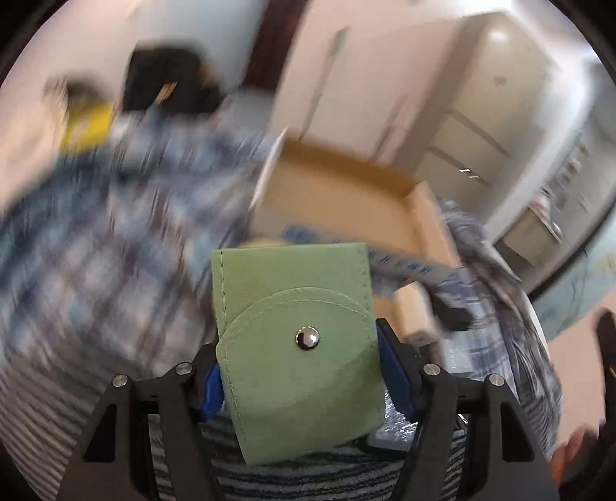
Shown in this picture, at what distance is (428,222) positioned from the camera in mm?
314

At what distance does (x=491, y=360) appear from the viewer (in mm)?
212

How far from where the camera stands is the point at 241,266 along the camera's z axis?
9.2 cm

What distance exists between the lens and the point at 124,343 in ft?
0.400

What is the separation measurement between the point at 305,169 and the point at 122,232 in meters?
0.254

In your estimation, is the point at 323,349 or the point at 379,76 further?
the point at 379,76

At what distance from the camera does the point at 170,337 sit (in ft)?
0.460

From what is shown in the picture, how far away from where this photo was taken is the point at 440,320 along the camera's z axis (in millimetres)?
198

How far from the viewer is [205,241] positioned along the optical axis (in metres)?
0.201

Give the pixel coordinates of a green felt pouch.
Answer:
(296,347)

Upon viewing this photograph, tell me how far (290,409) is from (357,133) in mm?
1724

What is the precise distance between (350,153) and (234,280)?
0.304 m

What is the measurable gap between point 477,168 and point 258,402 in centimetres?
152.1

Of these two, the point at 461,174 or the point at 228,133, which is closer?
the point at 228,133

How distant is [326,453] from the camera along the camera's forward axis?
10.4 cm

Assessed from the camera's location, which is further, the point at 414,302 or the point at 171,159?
the point at 171,159

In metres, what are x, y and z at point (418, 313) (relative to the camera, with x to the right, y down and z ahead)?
(0.093, 0.045, 0.180)

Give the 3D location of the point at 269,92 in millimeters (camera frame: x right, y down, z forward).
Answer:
(-660, -2912, 3332)
